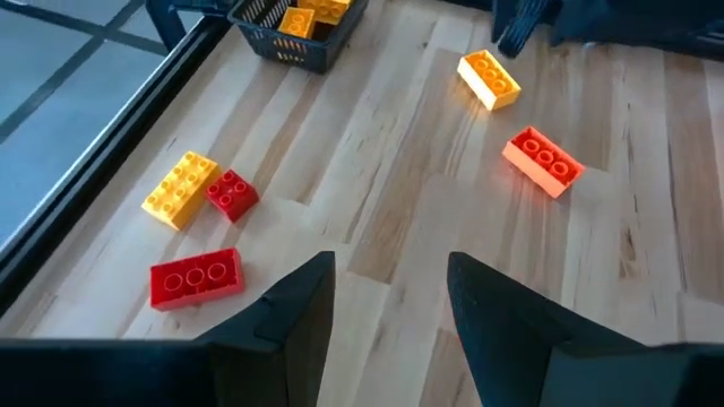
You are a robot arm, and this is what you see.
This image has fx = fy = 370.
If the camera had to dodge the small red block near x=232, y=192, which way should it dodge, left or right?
Right.

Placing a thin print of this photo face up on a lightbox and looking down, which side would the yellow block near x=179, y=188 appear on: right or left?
Left.

